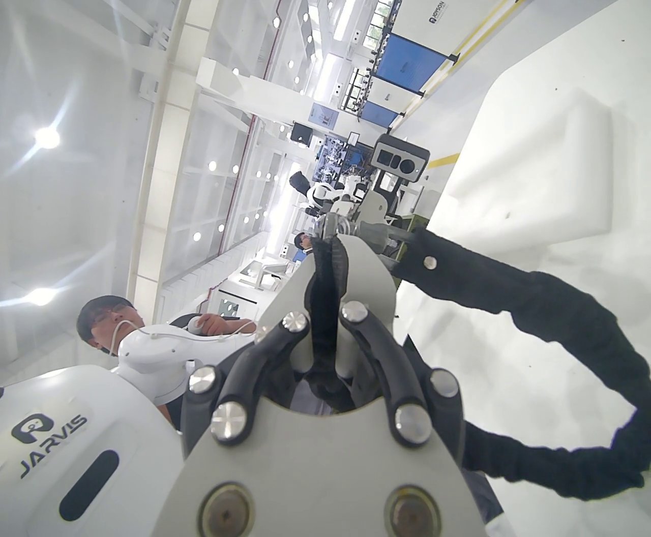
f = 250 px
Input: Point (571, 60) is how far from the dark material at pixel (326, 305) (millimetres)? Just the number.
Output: 522
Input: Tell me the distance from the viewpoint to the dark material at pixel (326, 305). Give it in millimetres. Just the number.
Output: 117
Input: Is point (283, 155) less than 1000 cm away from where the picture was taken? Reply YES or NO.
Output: YES
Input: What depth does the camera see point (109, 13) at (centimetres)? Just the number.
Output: 272.5
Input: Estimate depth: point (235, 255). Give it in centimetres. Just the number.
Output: 604.9
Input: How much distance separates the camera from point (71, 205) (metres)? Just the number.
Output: 3.188
